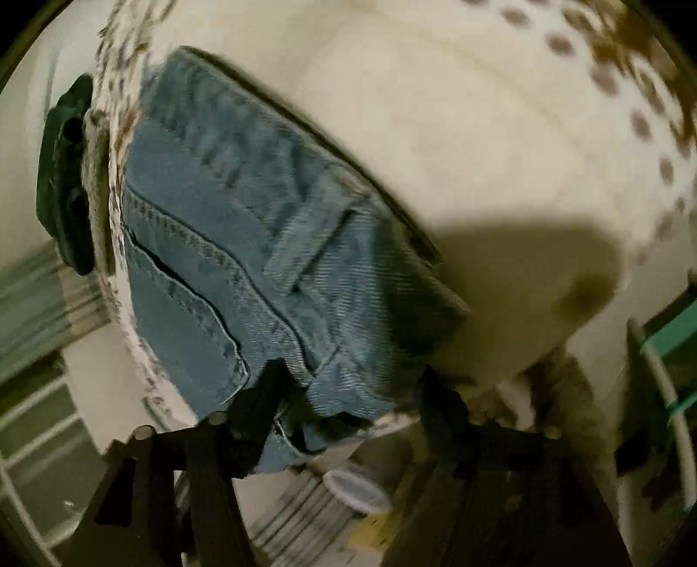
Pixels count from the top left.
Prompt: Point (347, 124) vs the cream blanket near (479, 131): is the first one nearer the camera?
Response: no

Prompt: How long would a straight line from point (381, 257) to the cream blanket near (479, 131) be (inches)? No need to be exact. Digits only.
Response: 2

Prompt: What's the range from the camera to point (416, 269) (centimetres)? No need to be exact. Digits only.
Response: 9

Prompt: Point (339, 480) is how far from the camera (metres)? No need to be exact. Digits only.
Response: 0.76

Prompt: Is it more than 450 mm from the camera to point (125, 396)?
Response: yes

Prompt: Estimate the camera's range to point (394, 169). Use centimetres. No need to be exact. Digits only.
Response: 10

